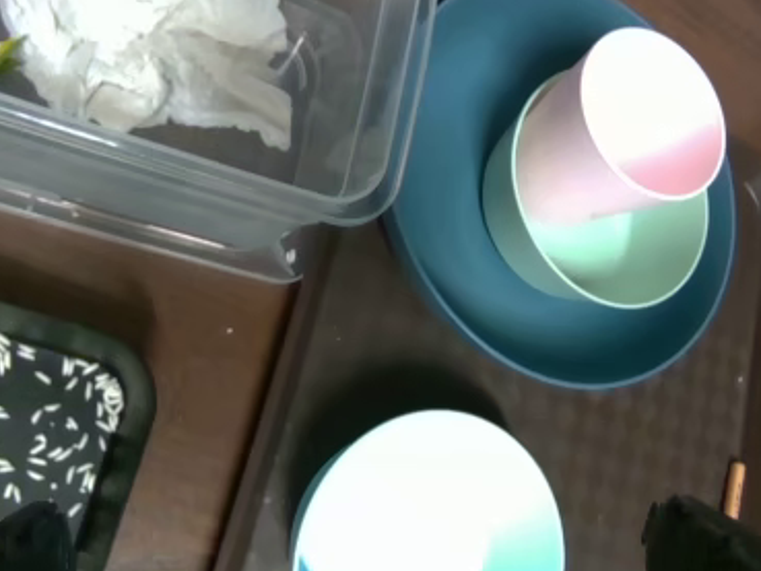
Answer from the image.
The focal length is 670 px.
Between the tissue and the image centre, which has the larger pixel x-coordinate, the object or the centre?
the centre
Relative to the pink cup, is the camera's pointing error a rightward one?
no
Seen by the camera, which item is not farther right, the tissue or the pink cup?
the tissue
